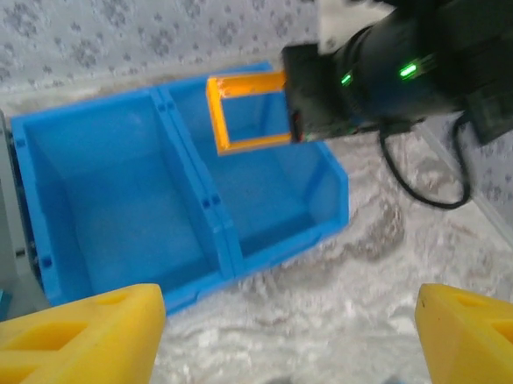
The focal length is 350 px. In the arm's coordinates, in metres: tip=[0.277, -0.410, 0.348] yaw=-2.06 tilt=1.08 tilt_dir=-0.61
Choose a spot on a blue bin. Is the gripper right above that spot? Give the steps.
Blue bin: at (124, 216)
Where the gripper would land: below the picture
Error right in the picture: about -0.145 m
Error up in the picture: about 0.180 m
Picture right, in the arm's axes = (cos(yaw), sin(yaw)) = (cos(-2.06), sin(-2.06)) = (-0.470, -0.883)
Picture up, in the arm's axes = (-sin(yaw), cos(yaw)) = (0.883, -0.470)
Move = error right * picture right + error up * picture up = -0.145 * (-0.470, -0.883) + 0.180 * (0.883, -0.470) = (0.227, 0.043) m
New position = tip + move = (0.277, -0.410) + (0.227, 0.043) = (0.504, -0.367) m
Distance to move = sqrt(0.227^2 + 0.043^2) = 0.231 m
Lined up (within 0.02 m)? 0.231 >= 0.02, so no
